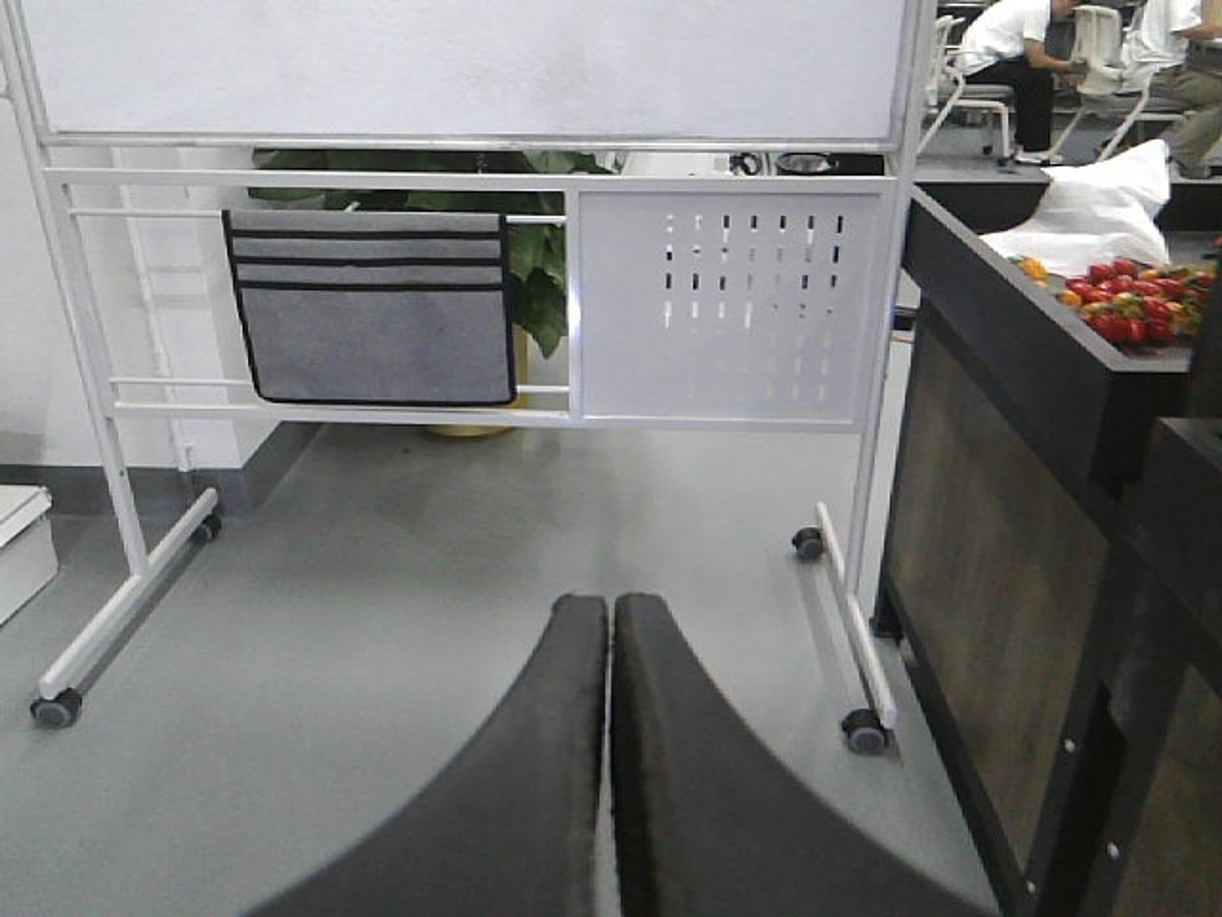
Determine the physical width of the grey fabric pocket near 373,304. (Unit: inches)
15.9 inches
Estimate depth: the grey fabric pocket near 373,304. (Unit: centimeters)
137.3 centimeters
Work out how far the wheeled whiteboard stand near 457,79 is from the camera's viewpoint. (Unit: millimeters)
1240 millimeters
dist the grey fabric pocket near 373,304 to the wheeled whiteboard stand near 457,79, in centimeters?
33.9 centimeters
